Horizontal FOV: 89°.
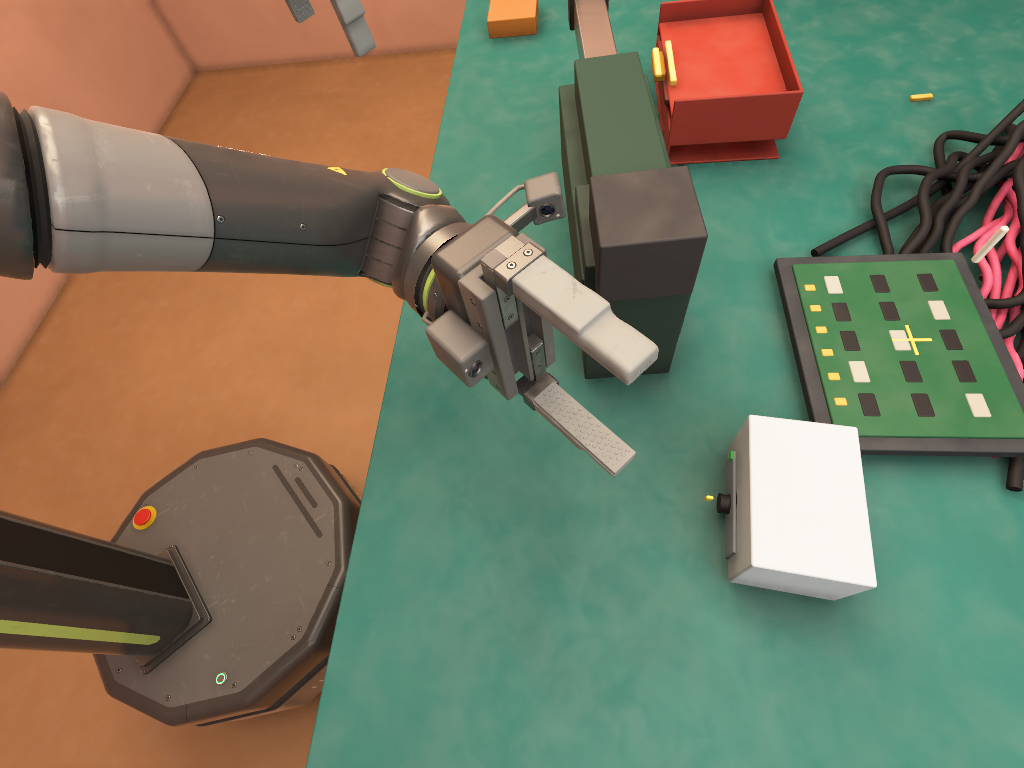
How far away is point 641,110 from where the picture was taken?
44.4cm

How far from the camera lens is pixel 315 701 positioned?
108.1 cm

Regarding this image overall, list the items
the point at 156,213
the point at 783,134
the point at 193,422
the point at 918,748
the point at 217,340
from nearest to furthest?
the point at 156,213, the point at 918,748, the point at 783,134, the point at 193,422, the point at 217,340

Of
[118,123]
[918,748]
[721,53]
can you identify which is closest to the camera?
[918,748]

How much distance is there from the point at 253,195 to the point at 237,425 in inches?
52.67

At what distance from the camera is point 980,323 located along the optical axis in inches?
19.16

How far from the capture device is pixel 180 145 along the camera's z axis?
0.844ft

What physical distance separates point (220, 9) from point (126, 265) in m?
2.659

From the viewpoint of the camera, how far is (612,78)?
472mm

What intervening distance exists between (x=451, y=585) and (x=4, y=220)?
14.67 inches

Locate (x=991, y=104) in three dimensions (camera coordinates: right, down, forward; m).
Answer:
(0.606, -0.353, 0.658)

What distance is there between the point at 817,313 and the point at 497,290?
39.5cm

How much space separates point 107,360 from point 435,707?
172.6cm

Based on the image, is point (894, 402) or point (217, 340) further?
point (217, 340)

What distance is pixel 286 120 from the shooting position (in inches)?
84.14

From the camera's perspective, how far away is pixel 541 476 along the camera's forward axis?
0.489 m

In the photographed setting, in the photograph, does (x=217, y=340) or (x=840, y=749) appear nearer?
(x=840, y=749)

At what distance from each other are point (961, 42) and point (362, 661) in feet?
3.506

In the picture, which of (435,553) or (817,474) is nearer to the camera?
(817,474)

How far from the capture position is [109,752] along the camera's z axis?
1.081 metres

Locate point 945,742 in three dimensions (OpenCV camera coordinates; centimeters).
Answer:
(30.0, 24.8, 36.0)

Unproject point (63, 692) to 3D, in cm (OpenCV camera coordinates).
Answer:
(-99.0, 68.1, 114.9)

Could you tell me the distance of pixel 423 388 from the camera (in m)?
0.552
